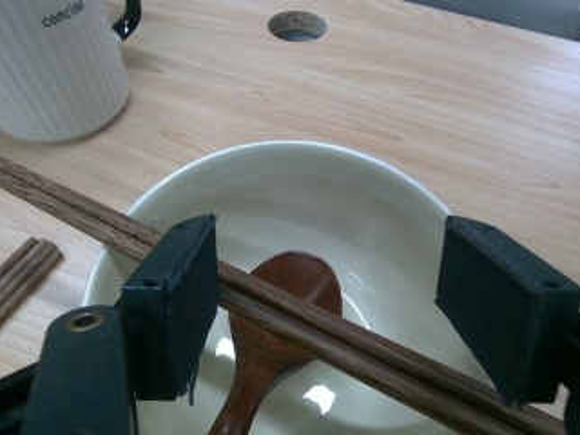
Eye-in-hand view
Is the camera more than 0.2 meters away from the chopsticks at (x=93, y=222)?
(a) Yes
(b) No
(b) No
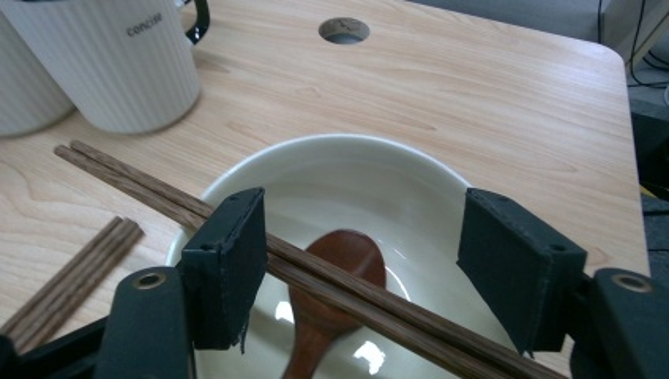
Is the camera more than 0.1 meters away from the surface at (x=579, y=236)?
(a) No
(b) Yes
(b) Yes
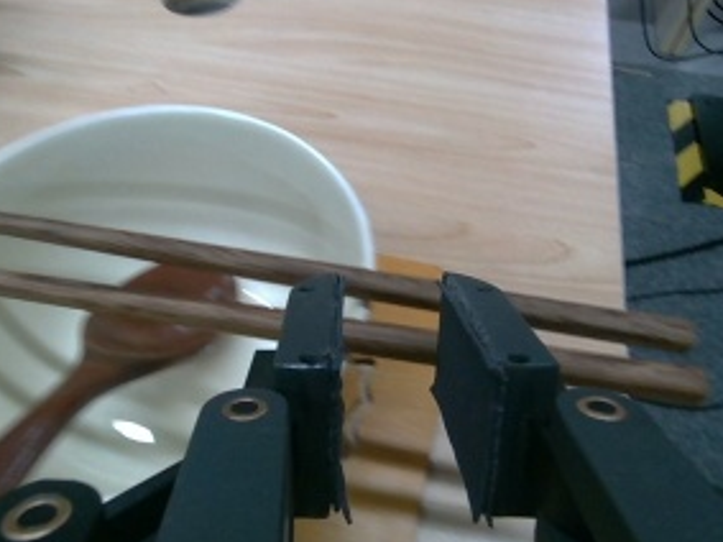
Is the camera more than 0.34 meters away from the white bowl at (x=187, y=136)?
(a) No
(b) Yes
(a) No
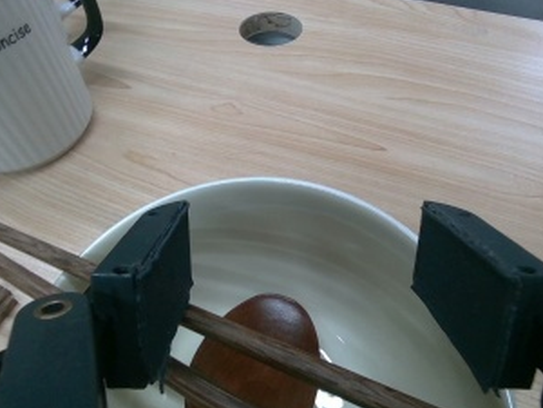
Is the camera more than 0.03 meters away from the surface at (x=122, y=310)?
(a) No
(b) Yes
(b) Yes
